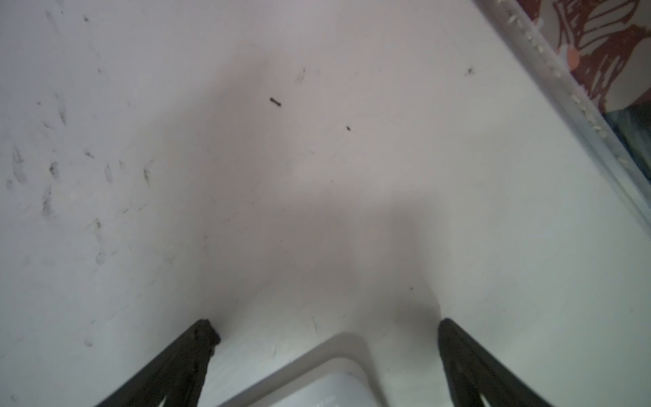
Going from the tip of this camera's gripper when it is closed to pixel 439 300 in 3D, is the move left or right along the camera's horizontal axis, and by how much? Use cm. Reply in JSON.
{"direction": "right", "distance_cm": 4.7}

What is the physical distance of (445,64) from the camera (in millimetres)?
95

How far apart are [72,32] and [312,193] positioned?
0.12 m

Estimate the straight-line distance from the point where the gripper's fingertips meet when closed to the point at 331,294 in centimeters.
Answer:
1.4

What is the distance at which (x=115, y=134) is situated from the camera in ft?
0.32

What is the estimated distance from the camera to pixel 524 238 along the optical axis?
3.68 inches

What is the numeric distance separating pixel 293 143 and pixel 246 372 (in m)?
0.09

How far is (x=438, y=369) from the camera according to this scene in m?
0.10

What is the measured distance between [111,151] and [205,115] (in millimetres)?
42

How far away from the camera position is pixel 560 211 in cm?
9.3

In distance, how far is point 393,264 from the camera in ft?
0.31

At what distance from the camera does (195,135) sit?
9.7 cm

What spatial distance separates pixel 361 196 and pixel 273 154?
40mm

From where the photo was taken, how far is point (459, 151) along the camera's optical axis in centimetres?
9.5

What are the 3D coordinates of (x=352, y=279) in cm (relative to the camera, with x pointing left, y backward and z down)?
(-1.2, -9.6, 3.1)

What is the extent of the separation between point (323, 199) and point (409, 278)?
4.7 cm

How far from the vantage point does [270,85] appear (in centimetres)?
9.6

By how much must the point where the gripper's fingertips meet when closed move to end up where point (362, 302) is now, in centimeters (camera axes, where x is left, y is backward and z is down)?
(-1.6, -0.1, -1.1)

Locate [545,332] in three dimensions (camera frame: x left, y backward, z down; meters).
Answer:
(-0.091, -0.093, 0.050)

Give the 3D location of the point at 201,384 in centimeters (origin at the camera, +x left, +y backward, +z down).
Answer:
(4.7, -8.7, 6.5)

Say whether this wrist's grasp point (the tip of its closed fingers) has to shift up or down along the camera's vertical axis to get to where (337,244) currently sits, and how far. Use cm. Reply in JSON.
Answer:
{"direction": "up", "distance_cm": 3.4}

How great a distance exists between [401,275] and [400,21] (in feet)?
0.32
